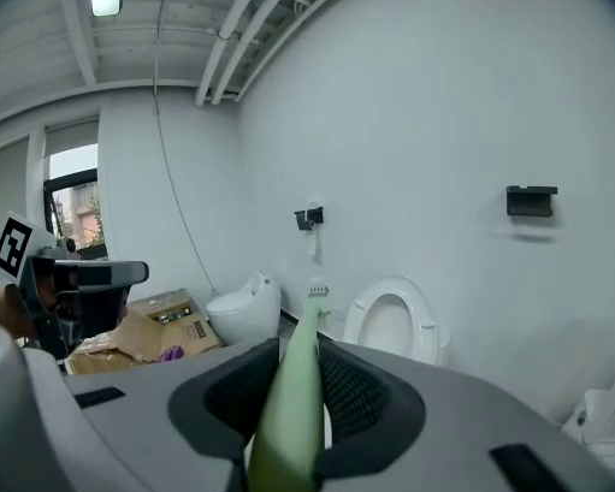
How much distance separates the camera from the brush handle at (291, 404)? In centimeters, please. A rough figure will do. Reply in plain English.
The distance from the camera to the brush handle at (291, 404) is 7 cm.
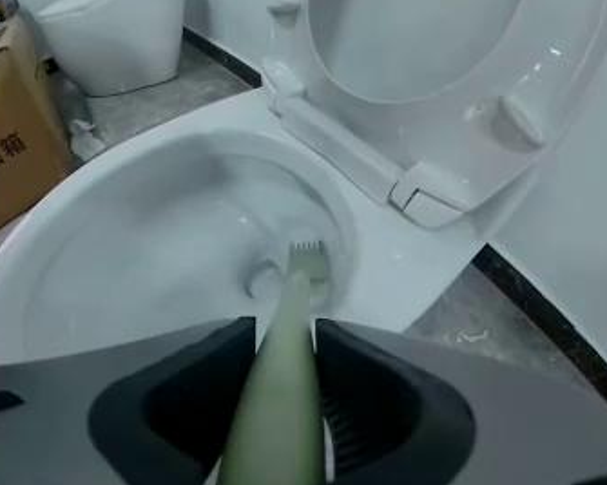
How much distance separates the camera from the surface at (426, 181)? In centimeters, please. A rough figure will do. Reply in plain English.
The distance from the camera to the surface at (426, 181) is 25 cm.
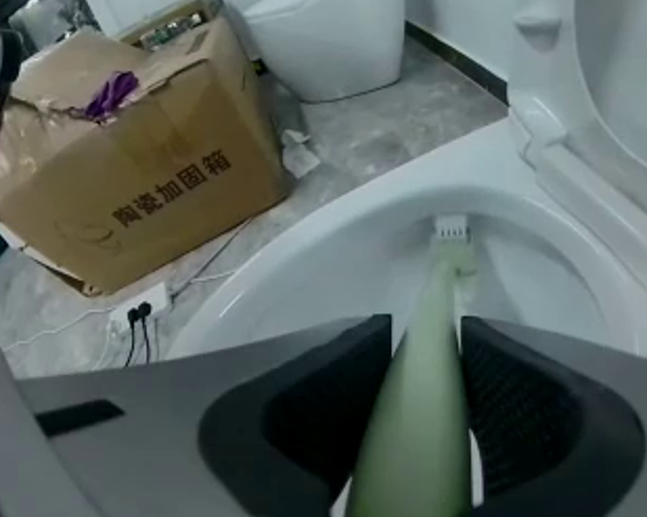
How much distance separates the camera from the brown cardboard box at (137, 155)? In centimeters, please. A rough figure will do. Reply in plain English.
The distance from the camera to the brown cardboard box at (137, 155) is 75 cm.
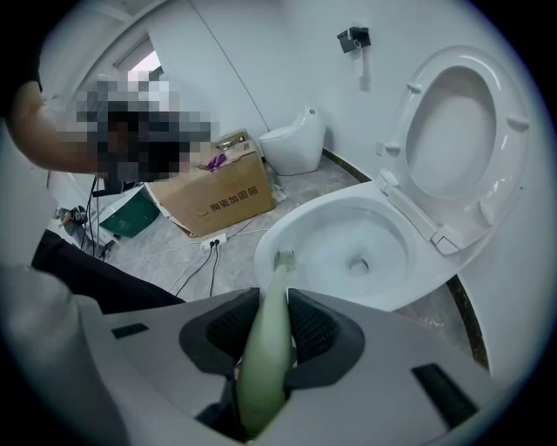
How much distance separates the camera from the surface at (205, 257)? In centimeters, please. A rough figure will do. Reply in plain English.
The distance from the camera to the surface at (205, 257) is 89 cm.
